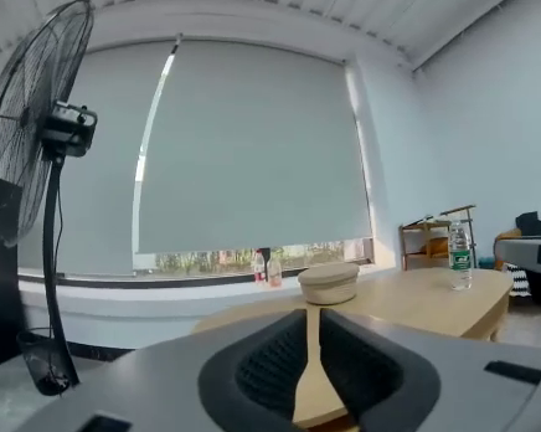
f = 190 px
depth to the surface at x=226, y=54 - 1.6 m
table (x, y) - x=413, y=302
